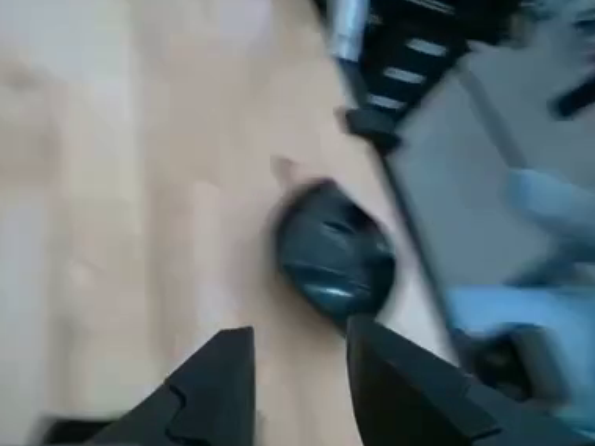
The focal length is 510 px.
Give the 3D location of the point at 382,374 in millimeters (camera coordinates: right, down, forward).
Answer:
(14, 25, 84)

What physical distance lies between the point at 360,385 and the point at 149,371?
160 millimetres

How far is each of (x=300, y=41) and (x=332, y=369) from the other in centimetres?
30.9

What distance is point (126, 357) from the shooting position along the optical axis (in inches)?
8.94

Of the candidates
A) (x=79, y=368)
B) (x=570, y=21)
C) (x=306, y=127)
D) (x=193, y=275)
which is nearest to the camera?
(x=79, y=368)

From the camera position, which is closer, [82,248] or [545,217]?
[82,248]

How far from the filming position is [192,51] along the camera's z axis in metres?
0.387

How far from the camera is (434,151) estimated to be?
81.79 inches

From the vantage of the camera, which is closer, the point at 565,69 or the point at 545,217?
the point at 545,217

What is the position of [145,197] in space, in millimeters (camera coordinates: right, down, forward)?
(-88, -15, 286)

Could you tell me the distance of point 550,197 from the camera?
754 millimetres

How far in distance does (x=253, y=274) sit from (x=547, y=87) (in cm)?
313.5

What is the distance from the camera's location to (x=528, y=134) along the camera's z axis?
8.302 feet

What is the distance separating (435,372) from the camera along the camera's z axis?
78mm

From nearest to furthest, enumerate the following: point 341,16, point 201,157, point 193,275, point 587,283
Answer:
point 193,275
point 201,157
point 341,16
point 587,283

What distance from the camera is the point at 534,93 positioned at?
2.850 meters

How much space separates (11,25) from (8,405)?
0.247m

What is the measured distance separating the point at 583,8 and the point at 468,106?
203.7 centimetres

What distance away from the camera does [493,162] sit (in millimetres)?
2243

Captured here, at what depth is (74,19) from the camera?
1.136ft

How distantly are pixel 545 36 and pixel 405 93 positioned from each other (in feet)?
10.885

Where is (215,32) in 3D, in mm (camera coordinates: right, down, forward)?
(-67, -155, 415)
